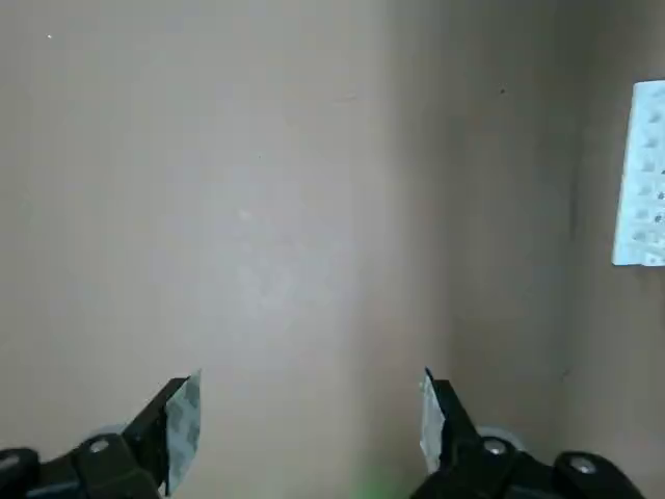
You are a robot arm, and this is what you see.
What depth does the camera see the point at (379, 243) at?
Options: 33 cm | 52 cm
52 cm
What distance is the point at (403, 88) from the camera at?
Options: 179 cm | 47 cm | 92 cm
47 cm
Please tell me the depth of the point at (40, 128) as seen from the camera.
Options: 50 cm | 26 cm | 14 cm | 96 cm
50 cm
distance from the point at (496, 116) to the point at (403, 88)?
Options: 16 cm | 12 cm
12 cm
